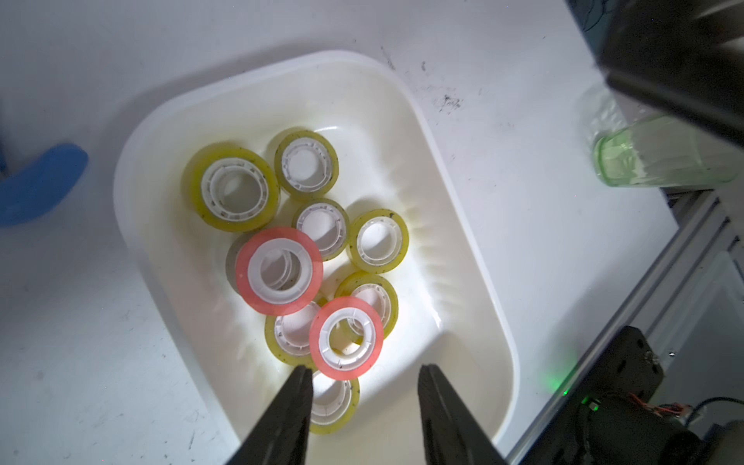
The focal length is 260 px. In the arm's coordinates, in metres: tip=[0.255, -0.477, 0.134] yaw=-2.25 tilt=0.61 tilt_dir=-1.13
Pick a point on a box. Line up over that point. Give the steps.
Box: pixel (374, 121)
Spot straight below the gripper: (331, 315)
Offset right in the image ≈ 0.031 m
Offset up in the image ≈ 0.132 m
Image right, in the arm's axes = (cos(yaw), sin(yaw)) = (cos(-2.25), sin(-2.25)) = (-0.628, -0.778)
Image up, in the arm's axes = (-sin(yaw), cos(yaw)) = (0.778, -0.628)
Move = offset right × image right + offset up × image up = 0.031 × (-0.628, -0.778) + 0.132 × (0.778, -0.628) = (0.083, -0.107) m
Goal = tip + move = (0.255, -0.477) + (0.083, -0.107) = (0.338, -0.584) m
Distance to move = √(0.083² + (-0.107)²) = 0.135 m
Lined up to begin with (within 0.02 m)? 0.135 ≥ 0.02, so no
